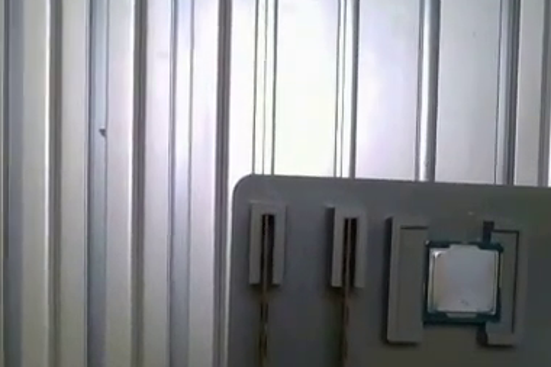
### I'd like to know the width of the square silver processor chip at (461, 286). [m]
About 0.033m

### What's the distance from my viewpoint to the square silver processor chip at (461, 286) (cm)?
About 26.1cm

